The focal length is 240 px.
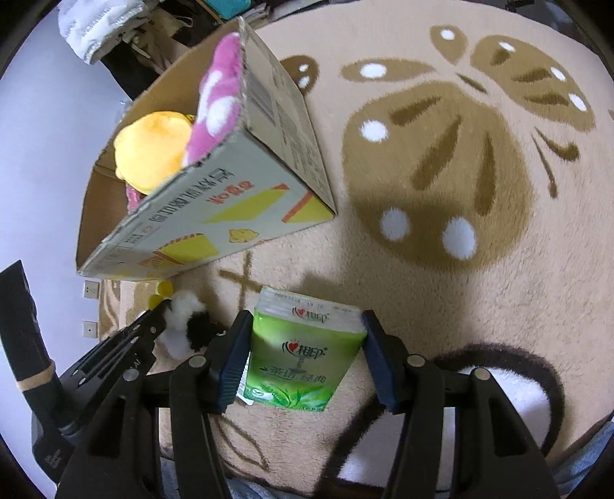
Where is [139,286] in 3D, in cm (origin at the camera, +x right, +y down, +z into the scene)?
(-23.5, 4.4, 27.0)

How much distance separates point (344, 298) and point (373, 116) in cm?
14.7

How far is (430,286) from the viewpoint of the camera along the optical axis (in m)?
0.134

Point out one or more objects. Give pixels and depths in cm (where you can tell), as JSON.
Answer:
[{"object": "box", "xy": [215, 214], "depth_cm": 12.2}, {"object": "green tissue pack", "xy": [304, 356], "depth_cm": 10.7}, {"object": "padded coat", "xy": [96, 26]}]

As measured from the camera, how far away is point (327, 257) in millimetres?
167

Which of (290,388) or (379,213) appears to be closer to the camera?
(290,388)

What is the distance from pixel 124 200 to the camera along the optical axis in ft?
0.756

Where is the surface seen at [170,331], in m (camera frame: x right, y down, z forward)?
(-0.115, 0.065, 0.170)

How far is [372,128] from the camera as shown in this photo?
6.51 inches

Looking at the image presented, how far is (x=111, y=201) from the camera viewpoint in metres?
0.211

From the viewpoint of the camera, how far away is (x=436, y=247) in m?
0.136

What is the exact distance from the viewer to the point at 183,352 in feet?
0.578

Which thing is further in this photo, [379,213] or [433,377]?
[379,213]

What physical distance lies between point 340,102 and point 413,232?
5.25 inches

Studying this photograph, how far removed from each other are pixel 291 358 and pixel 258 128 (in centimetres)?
10.3

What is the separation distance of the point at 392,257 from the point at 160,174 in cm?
18.7

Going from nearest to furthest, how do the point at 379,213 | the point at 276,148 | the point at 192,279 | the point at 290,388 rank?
the point at 276,148 → the point at 290,388 → the point at 379,213 → the point at 192,279

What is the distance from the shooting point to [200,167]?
0.080 meters
